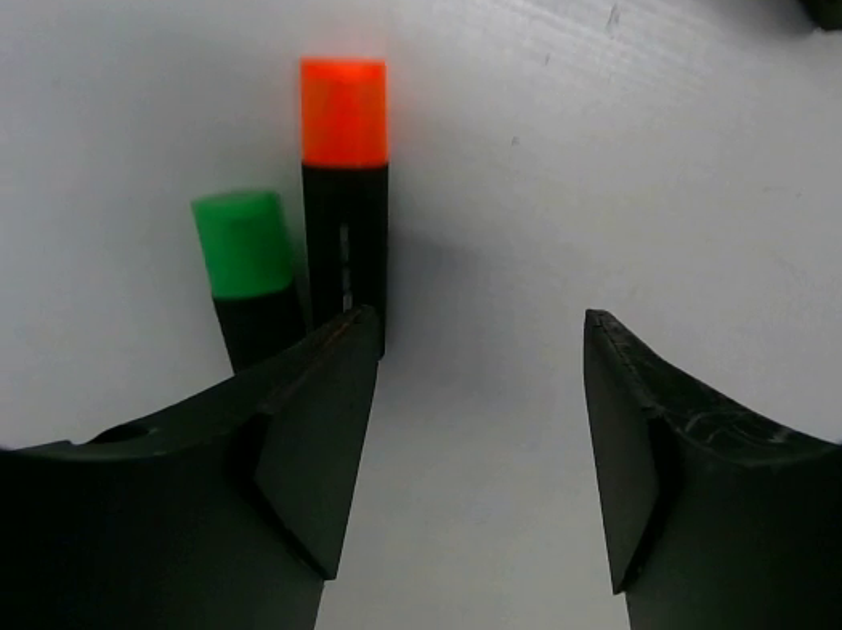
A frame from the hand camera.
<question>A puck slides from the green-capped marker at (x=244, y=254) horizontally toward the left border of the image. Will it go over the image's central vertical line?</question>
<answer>no</answer>
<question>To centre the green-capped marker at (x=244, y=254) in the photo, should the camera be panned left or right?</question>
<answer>left</answer>
